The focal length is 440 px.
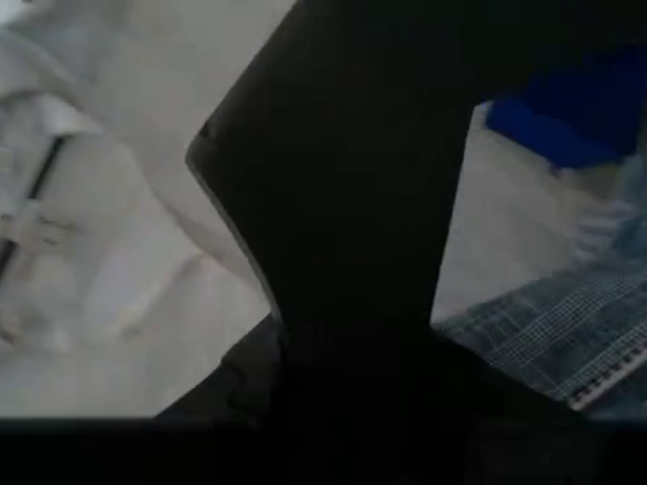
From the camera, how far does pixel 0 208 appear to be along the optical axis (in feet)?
1.043

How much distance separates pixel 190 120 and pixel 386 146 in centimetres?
29.7

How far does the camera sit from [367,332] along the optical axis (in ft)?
0.256

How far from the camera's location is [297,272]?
0.077 m

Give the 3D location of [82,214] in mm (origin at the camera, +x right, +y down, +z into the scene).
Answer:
(-188, -22, 327)

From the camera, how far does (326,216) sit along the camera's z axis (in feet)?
0.252

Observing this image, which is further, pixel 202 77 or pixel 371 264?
pixel 202 77

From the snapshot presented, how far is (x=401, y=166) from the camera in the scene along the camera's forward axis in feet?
0.248

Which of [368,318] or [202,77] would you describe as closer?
[368,318]

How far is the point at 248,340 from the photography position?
81 millimetres

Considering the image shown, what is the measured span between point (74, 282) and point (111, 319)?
44 millimetres

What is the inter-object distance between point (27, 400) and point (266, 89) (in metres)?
0.323

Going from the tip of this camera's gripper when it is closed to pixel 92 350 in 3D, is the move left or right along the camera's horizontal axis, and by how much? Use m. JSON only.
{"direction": "left", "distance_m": 0.169}

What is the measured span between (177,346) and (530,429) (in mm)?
299

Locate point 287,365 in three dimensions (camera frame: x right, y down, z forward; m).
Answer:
(-0.006, 0.021, 0.074)

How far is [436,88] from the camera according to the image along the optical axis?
0.073 metres

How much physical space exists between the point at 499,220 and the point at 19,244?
1.270 ft

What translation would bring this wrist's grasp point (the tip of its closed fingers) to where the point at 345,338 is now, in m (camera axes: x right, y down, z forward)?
(0.001, -0.003, -0.032)

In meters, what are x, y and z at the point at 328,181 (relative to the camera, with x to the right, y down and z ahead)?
(0.001, -0.011, 0.076)

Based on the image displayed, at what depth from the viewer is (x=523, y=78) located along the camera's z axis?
2.83 inches

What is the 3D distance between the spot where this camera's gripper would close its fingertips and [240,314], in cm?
21.4

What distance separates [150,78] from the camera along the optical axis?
335 millimetres

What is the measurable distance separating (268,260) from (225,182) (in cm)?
1.6

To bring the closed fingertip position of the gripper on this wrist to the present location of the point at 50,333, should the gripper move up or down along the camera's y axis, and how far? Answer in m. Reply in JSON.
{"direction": "down", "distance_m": 0.046}
